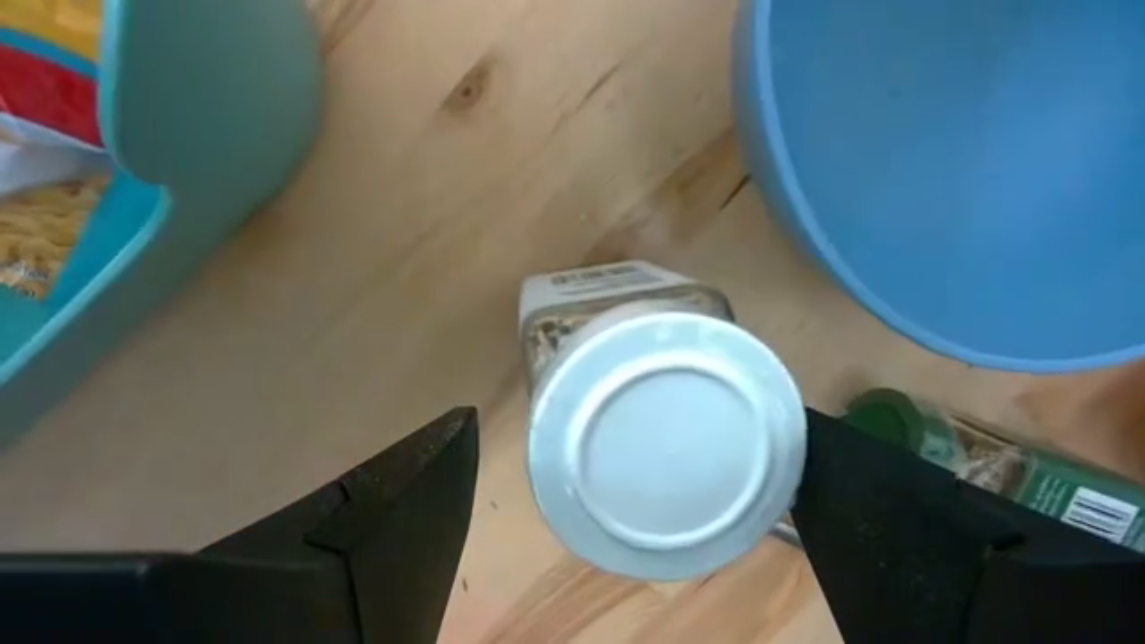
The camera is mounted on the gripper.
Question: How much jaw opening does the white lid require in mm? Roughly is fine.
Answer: approximately 43 millimeters

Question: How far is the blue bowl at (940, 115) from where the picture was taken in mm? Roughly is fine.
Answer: approximately 183 millimeters

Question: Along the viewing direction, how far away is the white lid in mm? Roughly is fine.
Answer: approximately 88 millimeters

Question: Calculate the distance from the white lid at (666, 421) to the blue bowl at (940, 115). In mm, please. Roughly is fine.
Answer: approximately 162 millimeters

